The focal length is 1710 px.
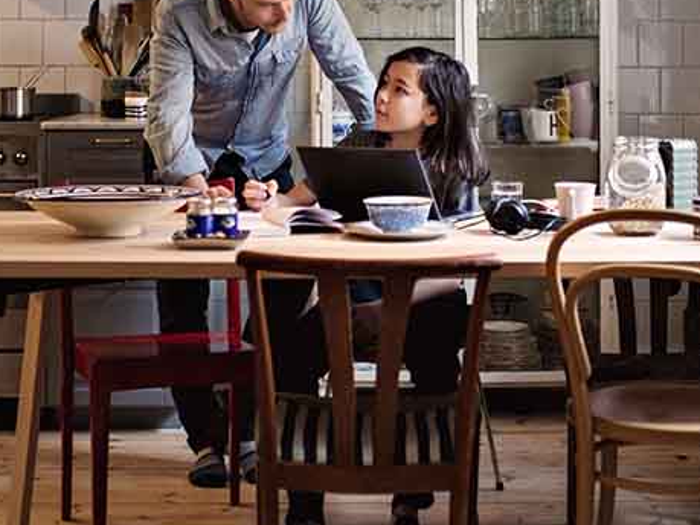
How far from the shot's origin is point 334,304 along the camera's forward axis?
123 inches

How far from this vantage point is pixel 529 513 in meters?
4.44

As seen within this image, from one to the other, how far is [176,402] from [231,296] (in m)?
0.58

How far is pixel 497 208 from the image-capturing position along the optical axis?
3.73 metres

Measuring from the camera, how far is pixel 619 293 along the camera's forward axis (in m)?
4.35

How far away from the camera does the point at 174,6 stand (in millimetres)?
4604

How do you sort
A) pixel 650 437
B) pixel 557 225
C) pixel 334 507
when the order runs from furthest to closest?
pixel 334 507 → pixel 557 225 → pixel 650 437

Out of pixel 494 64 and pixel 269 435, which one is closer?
pixel 269 435

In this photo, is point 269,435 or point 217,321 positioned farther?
point 217,321

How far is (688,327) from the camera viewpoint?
4.25 metres

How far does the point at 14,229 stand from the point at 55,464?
1.37 meters

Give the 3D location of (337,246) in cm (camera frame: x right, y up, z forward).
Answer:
(-2, 3, 344)

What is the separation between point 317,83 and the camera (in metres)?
5.72

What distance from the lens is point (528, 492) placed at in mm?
4650

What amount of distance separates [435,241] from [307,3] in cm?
136

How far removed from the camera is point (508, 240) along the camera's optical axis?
3628 mm

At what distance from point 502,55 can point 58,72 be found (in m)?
1.58

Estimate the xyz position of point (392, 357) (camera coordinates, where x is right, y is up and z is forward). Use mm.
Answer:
(78, -174, 3138)

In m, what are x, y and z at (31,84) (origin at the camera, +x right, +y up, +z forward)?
(-1.12, 0.63, 6.01)

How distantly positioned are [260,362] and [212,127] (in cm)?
169

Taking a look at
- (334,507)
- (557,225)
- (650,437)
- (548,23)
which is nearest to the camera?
(650,437)

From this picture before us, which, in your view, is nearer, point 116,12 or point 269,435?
point 269,435

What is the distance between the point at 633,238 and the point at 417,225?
47 cm
